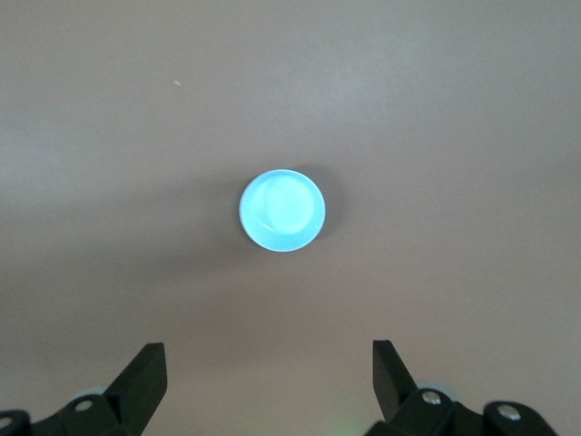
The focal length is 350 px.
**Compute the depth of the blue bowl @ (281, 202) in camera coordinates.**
About 52.7 centimetres.

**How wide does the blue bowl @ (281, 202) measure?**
Just about 12.3 centimetres.

